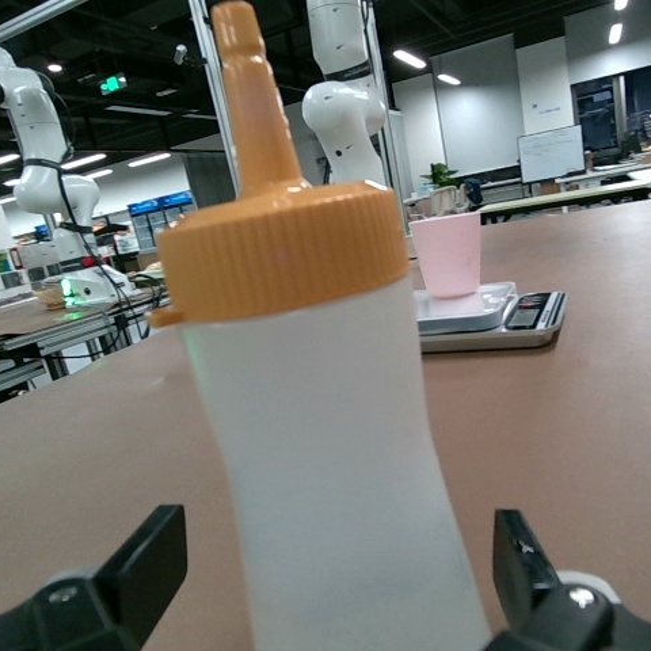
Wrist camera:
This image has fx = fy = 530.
Query: Suppose the cup is rotated so it points at the bottle seen at <289, 285>. Does it then point right or left in the camera's view?
Result: left
Query: If the cup started tipping sideways toward the bottle seen at <289, 285>, which side of the cup, left or right as the camera sees it, would need a brace?
Result: left
Query: Would it be correct to say the cup sits farther from the lens than the bottle seen at <289, 285>?
Result: yes
Query: Suppose the image is cut down the middle and the two halves trade places. Would the part of the scale seen at <498, 318> then sit in the right-hand half?
Result: no
